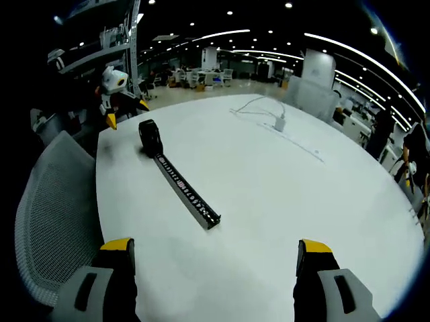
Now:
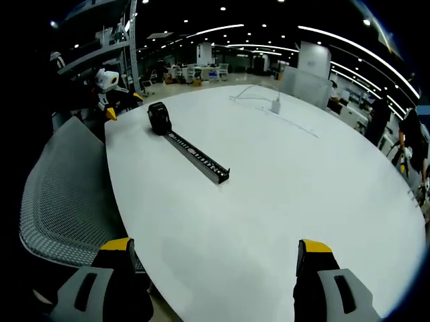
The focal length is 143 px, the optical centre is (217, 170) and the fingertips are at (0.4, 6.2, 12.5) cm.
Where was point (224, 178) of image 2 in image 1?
[214, 223]
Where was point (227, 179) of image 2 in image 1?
[218, 224]
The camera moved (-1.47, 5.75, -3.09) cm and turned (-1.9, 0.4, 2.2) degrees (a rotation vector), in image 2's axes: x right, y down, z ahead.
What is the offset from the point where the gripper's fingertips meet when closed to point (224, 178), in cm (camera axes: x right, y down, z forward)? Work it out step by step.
In image 1: (214, 223)
Lens distortion: small
Without the rotation = (214, 223) rotated by (1.9, -0.4, -2.2) degrees = (215, 218)
Shift in y = 218 − 178 = 40 px
Pixels from centre = 218 − 170 = 48 px
Depth = (focal length × move down − pixels from centre × move ahead) / shift = (143 × 5.75 − 48 × (-3.09)) / 40 = (822.25 − (-148.32)) / 40 = 970.57 / 40 = 24.3 cm
Right of the camera = (x − centre x) × depth / focal length = (224 − 217) × 24.3 / 143 = 1.2 cm
Down from the camera = (y − centre y) × depth / focal length = (178 − 170) × 24.3 / 143 = 1.4 cm
Offset = (right, down, depth) − fingertips = (1.2, 1.4, 24.3) − (0.4, 6.2, 12.5) = (0.8, -4.8, 11.8) cm
Between the fingers? no
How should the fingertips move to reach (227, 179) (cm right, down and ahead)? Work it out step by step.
In image 1: (218, 224)
Lens distortion: small
Without the rotation = (218, 224) rotated by (1.9, -0.4, -2.2) degrees = (219, 219)
Shift in y = 219 − 179 = 40 px
Pixels from centre = 219 − 170 = 49 px
Depth = (focal length × move down − pixels from centre × move ahead) / shift = (143 × 5.75 − 49 × (-3.09)) / 40 = (822.25 − (-151.41)) / 40 = 973.66 / 40 = 24.3 cm
Right of the camera = (x − centre x) × depth / focal length = (227 − 217) × 24.3 / 143 = 1.7 cm
Down from the camera = (y − centre y) × depth / focal length = (179 − 170) × 24.3 / 143 = 1.5 cm
Offset = (right, down, depth) − fingertips = (1.7, 1.5, 24.3) − (0.4, 6.2, 12.5) = (1.3, -4.7, 11.8) cm
Between the fingers? no
